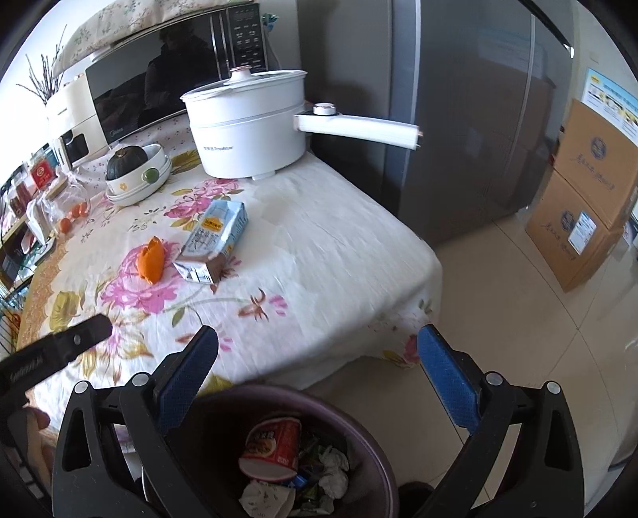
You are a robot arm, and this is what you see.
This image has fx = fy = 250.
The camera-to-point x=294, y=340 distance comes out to 9 in.
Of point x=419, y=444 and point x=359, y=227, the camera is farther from point x=419, y=444.
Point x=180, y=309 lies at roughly 10 in from the camera.
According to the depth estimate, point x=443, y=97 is 13 in from the camera.
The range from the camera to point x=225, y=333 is 9 in.
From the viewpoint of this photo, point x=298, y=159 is 18 in away.
